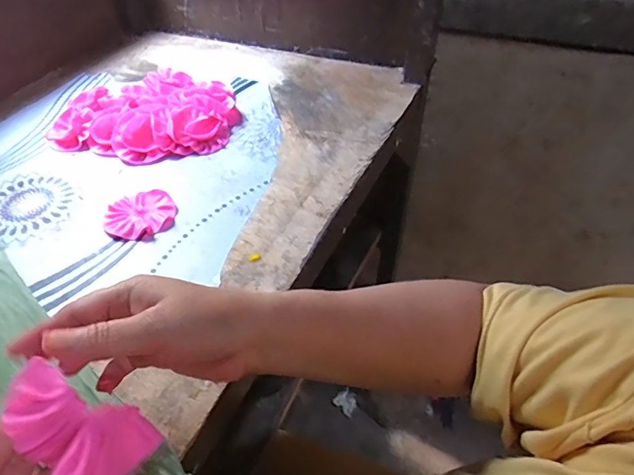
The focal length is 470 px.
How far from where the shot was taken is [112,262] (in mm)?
438

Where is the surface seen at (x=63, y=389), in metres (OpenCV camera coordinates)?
(-0.127, 0.076, 0.228)

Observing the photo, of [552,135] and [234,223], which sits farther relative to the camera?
[552,135]

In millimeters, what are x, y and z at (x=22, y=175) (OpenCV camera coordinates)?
(-343, -72, 526)

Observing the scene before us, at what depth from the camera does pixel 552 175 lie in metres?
0.768

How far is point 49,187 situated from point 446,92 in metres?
0.578

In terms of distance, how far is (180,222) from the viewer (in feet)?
1.557

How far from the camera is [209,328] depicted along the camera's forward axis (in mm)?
252

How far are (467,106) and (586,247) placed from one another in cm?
29.7

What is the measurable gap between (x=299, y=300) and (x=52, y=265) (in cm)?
27.7

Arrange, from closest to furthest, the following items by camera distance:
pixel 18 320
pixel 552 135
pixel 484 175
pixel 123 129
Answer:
1. pixel 18 320
2. pixel 123 129
3. pixel 552 135
4. pixel 484 175

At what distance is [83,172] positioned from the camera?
1.737 feet

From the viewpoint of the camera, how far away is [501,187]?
2.637 feet

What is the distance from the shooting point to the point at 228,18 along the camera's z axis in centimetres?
76.0

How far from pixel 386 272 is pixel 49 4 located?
0.749 m

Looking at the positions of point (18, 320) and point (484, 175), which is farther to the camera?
point (484, 175)

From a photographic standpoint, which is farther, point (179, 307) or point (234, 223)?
point (234, 223)

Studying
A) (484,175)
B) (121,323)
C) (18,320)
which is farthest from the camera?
(484,175)

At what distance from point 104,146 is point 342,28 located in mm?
371

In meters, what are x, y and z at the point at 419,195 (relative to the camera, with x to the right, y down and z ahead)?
(0.177, -0.075, 0.852)

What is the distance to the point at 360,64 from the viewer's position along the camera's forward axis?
2.323 feet

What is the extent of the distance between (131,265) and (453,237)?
0.643 meters

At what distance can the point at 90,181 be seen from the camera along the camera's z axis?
518 millimetres
